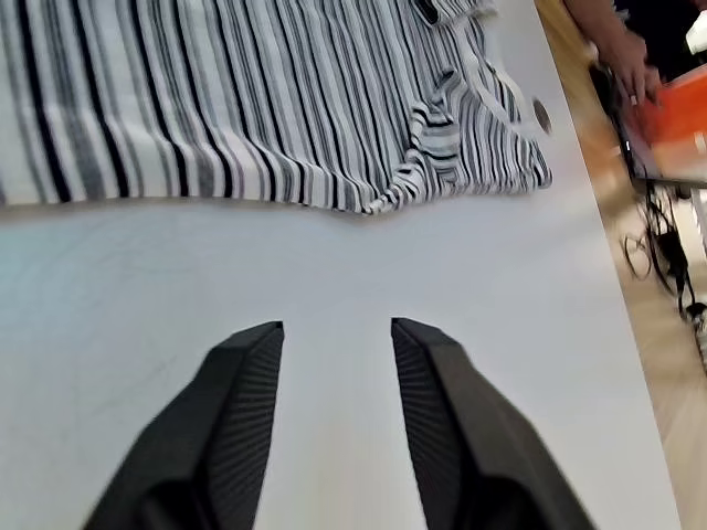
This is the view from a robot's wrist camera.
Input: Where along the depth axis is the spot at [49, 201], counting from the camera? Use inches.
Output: 4.7 inches
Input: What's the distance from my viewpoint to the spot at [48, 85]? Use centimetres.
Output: 12.1 centimetres
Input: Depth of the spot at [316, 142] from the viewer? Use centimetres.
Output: 19.3 centimetres
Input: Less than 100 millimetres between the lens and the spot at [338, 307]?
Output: no
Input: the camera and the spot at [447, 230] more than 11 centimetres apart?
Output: yes
